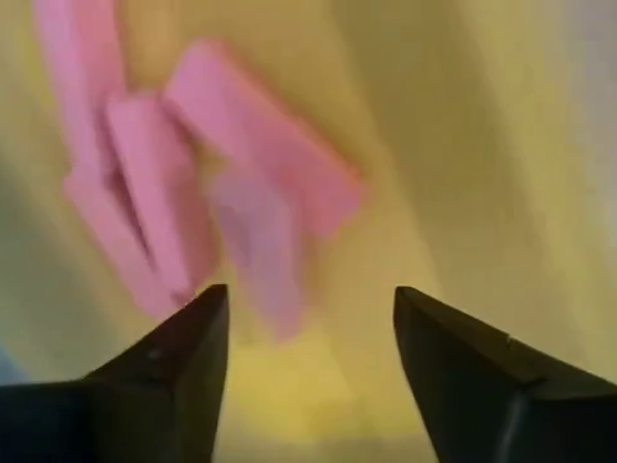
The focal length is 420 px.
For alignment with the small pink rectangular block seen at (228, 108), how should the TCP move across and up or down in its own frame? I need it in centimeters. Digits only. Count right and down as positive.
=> (-3.0, -4.5)
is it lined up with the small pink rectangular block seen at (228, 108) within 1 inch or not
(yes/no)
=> no
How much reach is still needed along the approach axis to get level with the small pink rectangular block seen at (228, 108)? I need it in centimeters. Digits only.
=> 4.5
